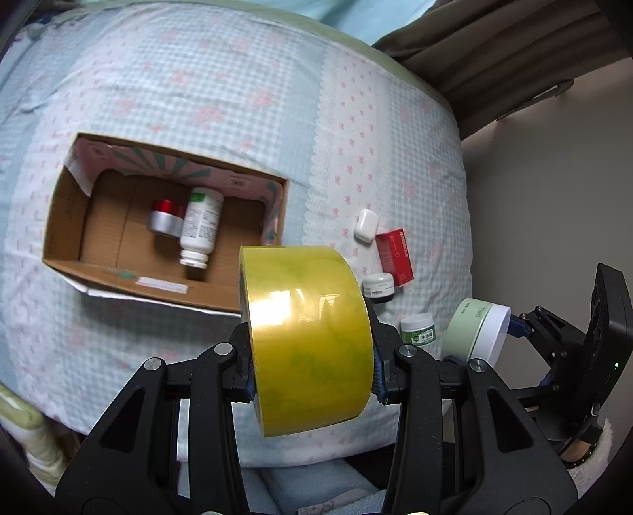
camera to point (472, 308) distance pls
approx. 0.170 meters
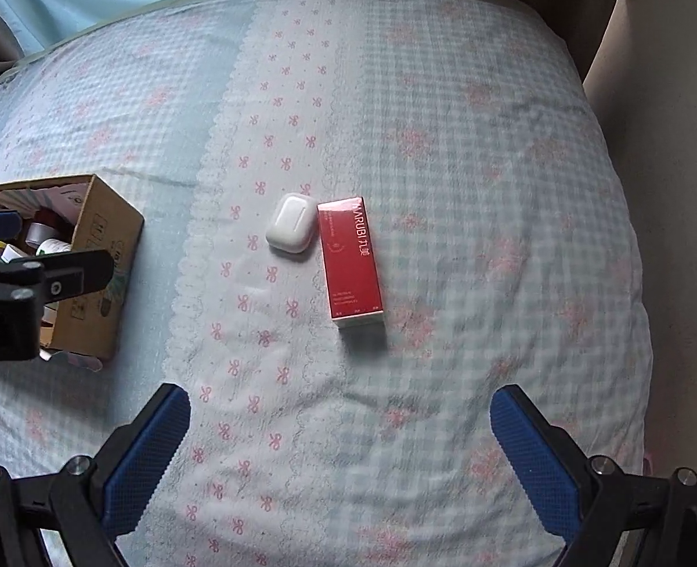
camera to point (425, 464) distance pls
approx. 0.271 meters
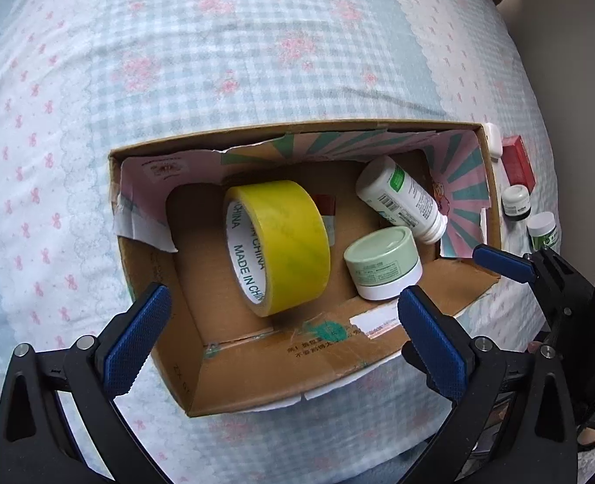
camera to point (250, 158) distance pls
approx. 0.179 meters
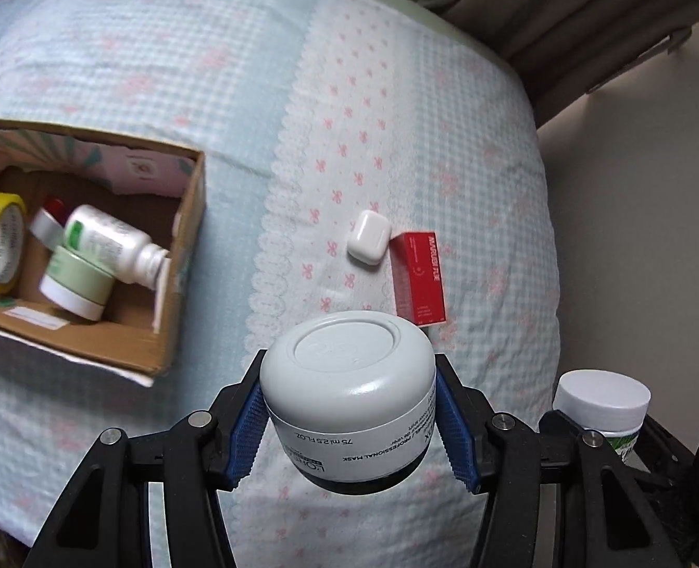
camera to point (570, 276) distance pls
approx. 0.617 meters
